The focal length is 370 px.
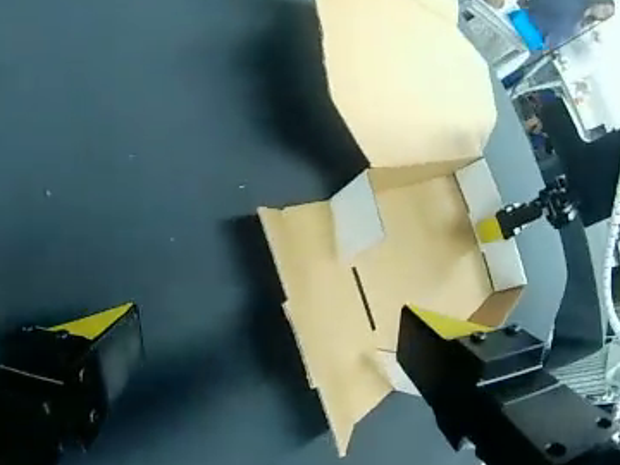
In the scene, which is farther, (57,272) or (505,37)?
(505,37)

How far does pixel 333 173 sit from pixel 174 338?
0.15m

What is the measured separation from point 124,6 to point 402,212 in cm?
25.5

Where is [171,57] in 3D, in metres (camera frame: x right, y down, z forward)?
(-0.082, -0.104, 0.188)

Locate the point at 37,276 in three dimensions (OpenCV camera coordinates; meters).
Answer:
(-0.115, 0.023, 0.122)

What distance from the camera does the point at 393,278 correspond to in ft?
0.85

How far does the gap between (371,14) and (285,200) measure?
13.4cm

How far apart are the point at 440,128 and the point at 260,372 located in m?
0.22

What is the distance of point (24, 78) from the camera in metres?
0.13

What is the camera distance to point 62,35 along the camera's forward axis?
0.477 ft

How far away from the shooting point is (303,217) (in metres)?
0.22

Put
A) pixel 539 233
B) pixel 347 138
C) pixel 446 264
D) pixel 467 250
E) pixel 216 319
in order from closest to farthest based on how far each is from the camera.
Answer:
1. pixel 216 319
2. pixel 347 138
3. pixel 446 264
4. pixel 467 250
5. pixel 539 233

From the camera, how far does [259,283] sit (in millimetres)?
190

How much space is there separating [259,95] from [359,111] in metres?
0.07

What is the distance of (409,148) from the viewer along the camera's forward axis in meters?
0.24

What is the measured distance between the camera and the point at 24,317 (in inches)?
4.50

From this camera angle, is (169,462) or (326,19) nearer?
(169,462)

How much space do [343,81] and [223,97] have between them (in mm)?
74

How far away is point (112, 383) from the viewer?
0.09 metres

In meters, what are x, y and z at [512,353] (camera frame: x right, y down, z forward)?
(0.048, 0.030, 0.073)

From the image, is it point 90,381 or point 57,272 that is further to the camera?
point 57,272

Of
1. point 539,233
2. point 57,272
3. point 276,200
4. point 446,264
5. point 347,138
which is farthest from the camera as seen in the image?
point 539,233

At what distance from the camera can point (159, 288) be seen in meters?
0.16
